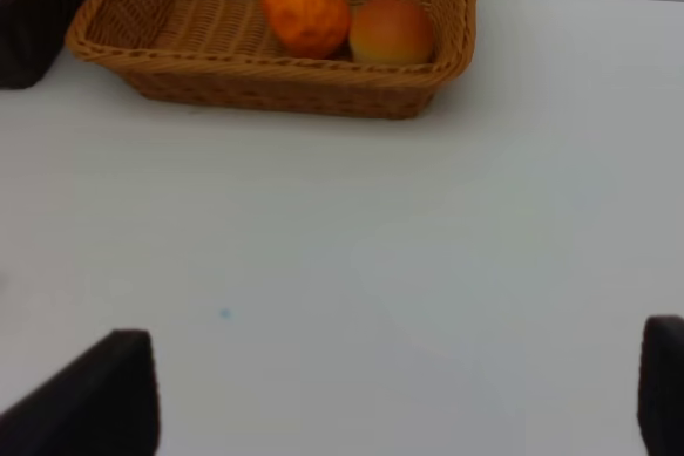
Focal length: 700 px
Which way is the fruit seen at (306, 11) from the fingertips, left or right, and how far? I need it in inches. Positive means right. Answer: -2.0
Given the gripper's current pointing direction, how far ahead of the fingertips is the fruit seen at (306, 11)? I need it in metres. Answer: 0.409
